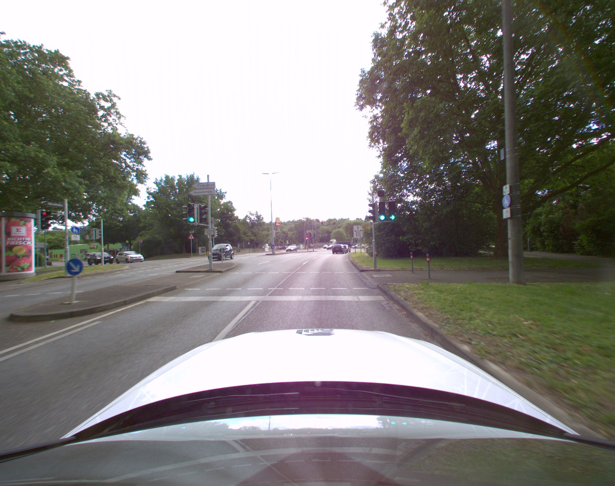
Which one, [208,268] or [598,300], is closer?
[598,300]

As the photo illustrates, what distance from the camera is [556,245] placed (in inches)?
845

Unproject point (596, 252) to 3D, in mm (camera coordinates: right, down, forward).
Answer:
(21413, 840, 17325)

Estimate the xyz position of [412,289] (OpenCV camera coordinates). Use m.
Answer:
(2.84, 1.32, 6.49)

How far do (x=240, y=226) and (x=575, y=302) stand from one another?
163 feet

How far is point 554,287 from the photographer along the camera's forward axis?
6301 mm

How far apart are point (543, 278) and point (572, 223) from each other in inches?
714

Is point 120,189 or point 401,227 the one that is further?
point 120,189

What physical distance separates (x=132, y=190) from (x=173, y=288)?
2733cm

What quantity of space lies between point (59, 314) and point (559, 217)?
3231cm

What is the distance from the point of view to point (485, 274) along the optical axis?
959 cm

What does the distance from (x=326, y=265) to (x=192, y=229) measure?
33.9m

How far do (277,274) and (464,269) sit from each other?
9.51 meters

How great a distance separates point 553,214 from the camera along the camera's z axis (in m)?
21.0

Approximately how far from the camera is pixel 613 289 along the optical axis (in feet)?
19.8

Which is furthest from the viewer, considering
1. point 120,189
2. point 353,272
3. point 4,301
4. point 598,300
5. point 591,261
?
point 120,189

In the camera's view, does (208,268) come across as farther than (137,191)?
No

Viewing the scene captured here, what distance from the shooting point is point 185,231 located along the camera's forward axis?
138ft

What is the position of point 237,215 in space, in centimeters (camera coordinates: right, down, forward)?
(-1633, -558, 5065)

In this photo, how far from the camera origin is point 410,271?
11.3m

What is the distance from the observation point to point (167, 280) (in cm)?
950

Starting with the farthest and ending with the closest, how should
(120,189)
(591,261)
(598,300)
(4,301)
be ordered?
(120,189)
(591,261)
(4,301)
(598,300)

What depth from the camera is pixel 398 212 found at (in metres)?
19.0
